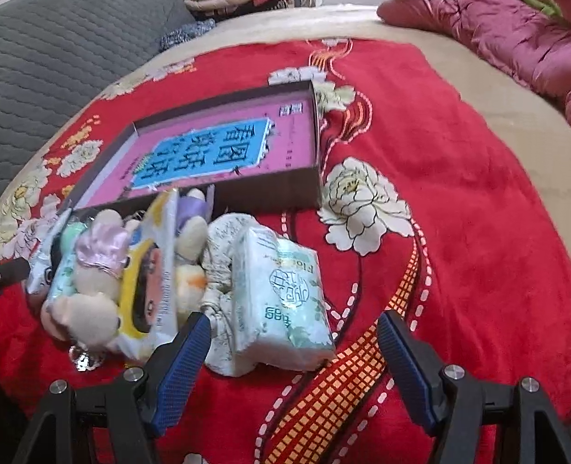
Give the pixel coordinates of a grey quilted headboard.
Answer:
[22, 56]

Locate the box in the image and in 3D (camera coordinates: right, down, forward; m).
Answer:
(272, 190), at (-0.011, -0.033, 0.223)

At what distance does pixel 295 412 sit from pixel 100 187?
0.362m

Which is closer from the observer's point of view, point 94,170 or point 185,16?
point 94,170

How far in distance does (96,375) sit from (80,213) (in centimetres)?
16.6

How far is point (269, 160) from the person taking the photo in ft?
0.919

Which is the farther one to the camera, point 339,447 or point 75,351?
point 75,351

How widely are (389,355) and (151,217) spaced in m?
0.153

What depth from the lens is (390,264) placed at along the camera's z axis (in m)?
0.164

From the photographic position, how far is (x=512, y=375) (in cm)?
12.0

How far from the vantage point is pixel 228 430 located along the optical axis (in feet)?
0.430

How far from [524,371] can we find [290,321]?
16.0 cm

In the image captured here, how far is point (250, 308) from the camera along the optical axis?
5.10 inches

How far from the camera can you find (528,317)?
0.453 ft

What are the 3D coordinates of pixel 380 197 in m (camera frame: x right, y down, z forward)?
(0.072, -0.027, 0.207)

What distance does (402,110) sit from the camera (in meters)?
0.320

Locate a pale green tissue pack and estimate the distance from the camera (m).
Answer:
[285,292], 0.144 m

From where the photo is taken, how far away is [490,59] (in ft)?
1.611

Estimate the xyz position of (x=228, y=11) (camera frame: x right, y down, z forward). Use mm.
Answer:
(-387, -1446, 1419)

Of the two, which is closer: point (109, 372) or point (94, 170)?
point (109, 372)
